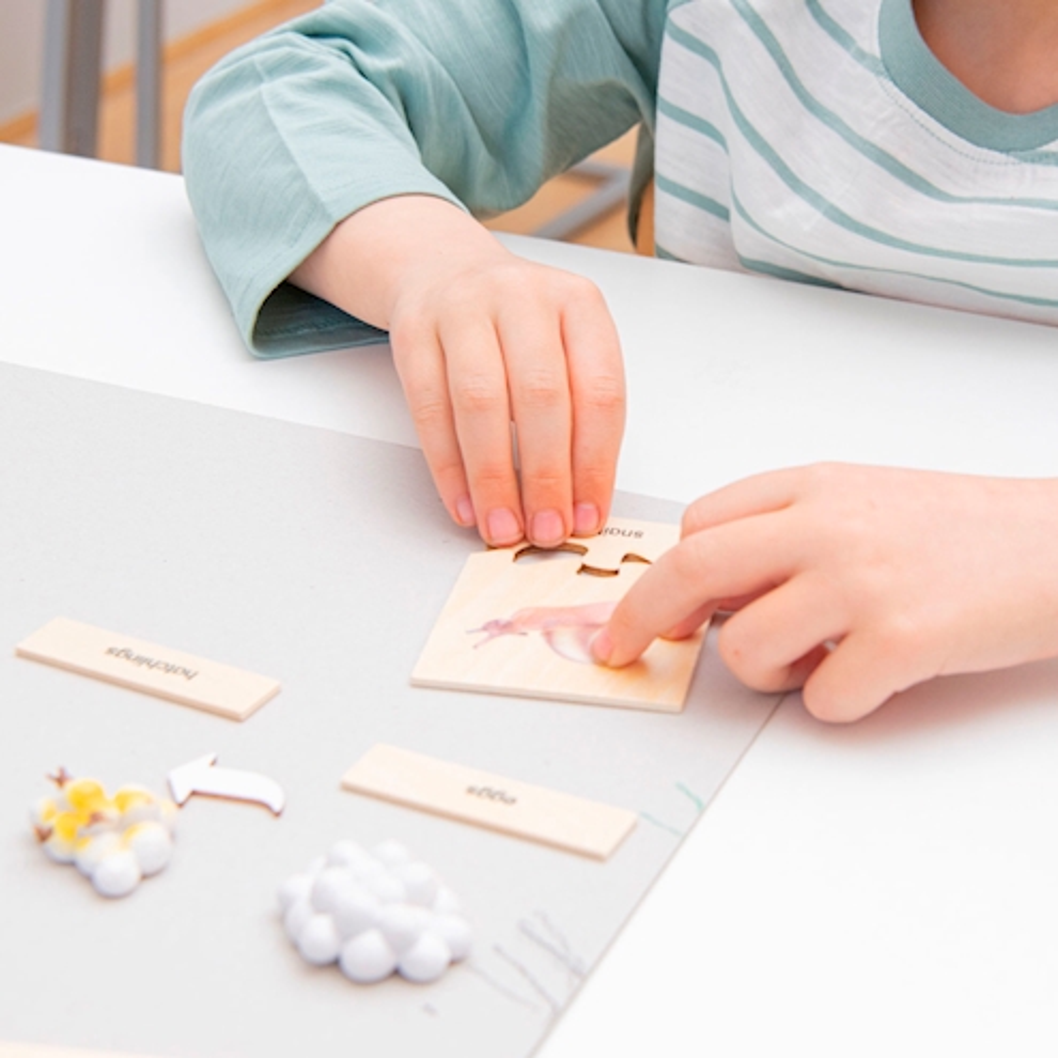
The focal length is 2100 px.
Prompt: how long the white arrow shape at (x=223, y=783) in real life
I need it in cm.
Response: Somewhere around 3.0cm.

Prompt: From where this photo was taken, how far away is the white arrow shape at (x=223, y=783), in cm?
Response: Around 53.0cm.

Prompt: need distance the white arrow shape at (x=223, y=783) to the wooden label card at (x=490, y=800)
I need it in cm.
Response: About 6.8cm apart.

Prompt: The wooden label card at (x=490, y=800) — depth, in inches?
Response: About 20.9in.

